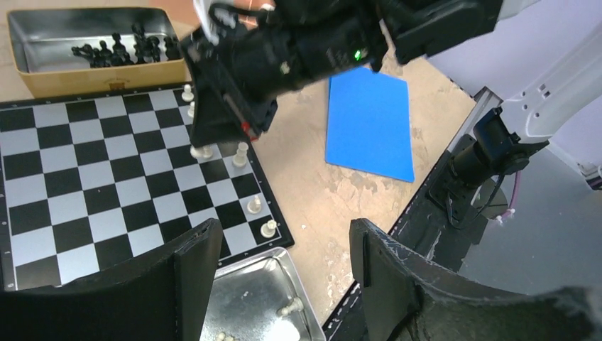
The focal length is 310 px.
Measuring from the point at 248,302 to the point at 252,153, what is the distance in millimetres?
192

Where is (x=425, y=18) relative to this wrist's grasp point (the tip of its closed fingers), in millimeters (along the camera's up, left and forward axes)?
(123, -83, 42)

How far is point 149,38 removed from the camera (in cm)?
46.7

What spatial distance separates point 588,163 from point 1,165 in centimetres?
100.2

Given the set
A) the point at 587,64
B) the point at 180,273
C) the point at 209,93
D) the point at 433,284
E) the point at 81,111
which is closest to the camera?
the point at 433,284

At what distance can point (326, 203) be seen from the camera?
1.454 ft

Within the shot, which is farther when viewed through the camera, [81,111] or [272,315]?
[81,111]

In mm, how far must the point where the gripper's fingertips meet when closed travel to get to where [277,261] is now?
242

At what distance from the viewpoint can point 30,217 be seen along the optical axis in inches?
12.10

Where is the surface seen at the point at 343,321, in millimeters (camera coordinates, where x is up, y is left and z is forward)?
(-180, -47, 369)

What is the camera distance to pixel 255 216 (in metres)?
0.38

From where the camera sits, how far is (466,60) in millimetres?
706

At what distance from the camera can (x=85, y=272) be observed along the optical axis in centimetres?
30.0

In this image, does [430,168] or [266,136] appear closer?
[266,136]

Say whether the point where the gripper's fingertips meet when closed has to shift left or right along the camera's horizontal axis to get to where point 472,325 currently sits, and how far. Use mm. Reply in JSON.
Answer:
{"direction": "right", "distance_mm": 35}

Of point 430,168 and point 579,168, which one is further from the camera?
point 579,168

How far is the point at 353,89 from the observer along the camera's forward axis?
0.56m

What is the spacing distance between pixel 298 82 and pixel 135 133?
10.06 inches

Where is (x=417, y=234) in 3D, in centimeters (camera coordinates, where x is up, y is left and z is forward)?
(-9.2, -17.1, 46.3)

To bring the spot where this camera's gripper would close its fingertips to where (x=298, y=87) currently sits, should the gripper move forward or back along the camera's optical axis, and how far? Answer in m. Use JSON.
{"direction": "forward", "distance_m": 0.102}

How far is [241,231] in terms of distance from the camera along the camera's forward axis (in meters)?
0.37

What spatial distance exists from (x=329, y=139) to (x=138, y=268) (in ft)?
1.42

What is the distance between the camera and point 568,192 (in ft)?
2.04

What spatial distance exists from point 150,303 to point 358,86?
21.73 inches

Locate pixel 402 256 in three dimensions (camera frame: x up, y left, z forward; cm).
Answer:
(-2.6, -3.1, 9.5)

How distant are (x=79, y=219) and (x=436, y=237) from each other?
0.47m

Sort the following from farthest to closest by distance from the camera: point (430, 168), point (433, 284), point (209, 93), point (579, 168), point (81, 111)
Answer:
point (579, 168)
point (430, 168)
point (81, 111)
point (209, 93)
point (433, 284)
